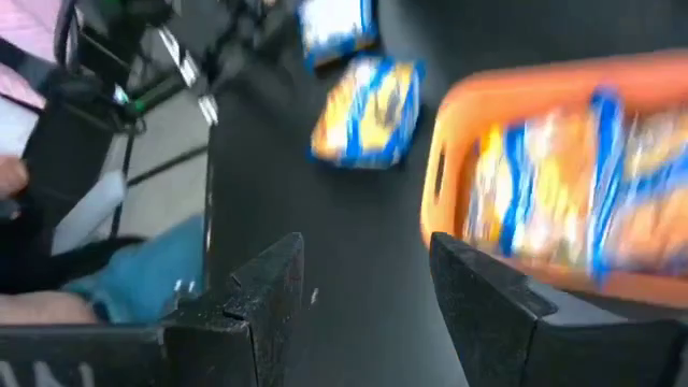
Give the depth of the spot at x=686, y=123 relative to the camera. About 21.0 cm
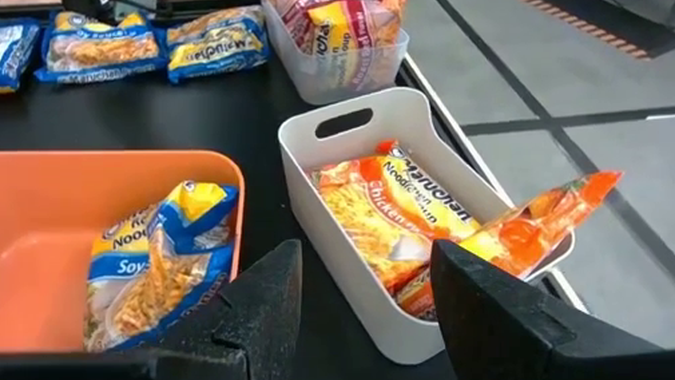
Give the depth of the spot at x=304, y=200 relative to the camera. About 32.4 cm
